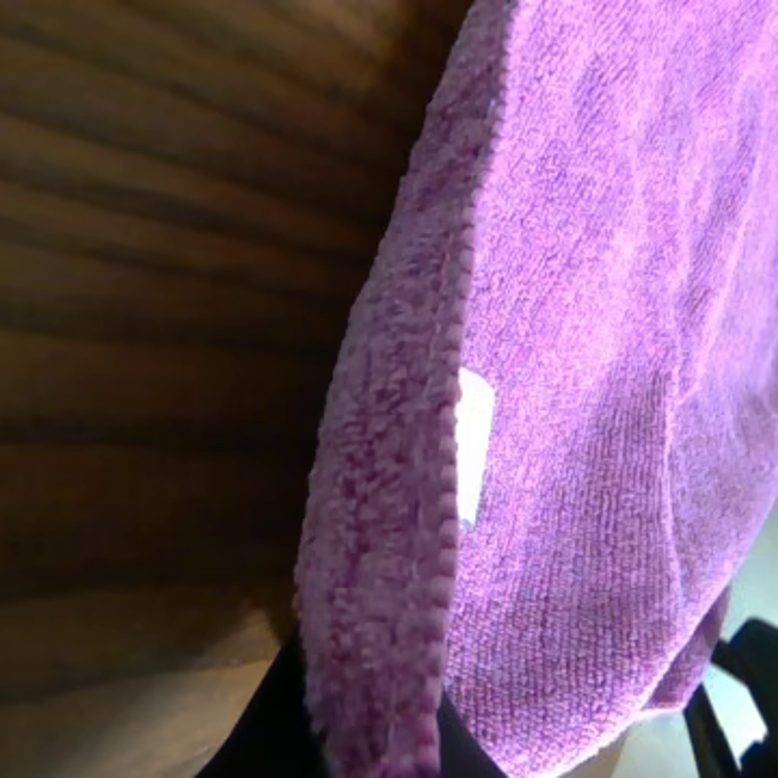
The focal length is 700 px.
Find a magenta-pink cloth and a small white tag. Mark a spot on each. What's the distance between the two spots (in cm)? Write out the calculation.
Magenta-pink cloth: pixel (623, 269), depth ≈ 16.8 cm
Small white tag: pixel (478, 396), depth ≈ 13.1 cm
Offset in the image plane ≈ 5.2 cm
Depth offset = 16.8 − 13.1 = 3.7 cm
Straight-line distance = √(offset in the image plane² + depth offset²) = √(5.2² + 3.7²) = 6.4 cm
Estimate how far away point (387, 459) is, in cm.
8.1
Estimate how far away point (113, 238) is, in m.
0.076
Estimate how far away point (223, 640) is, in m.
0.100
